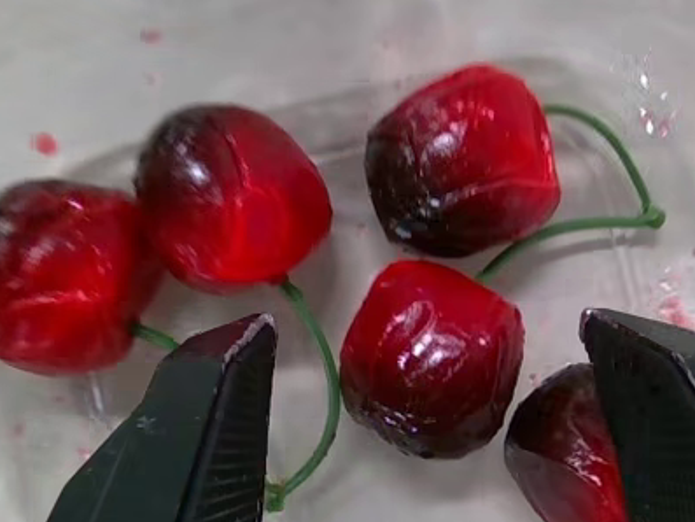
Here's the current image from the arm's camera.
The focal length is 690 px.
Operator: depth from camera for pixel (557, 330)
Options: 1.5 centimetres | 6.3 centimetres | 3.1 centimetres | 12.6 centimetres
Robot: 12.6 centimetres
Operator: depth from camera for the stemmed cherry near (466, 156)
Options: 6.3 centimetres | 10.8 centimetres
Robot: 10.8 centimetres
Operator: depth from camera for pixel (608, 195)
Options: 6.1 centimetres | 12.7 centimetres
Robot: 12.7 centimetres
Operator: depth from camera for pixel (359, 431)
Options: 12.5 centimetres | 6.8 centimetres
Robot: 12.5 centimetres
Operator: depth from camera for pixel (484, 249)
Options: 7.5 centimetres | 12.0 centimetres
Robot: 12.0 centimetres
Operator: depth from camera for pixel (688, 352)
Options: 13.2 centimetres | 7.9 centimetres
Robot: 7.9 centimetres
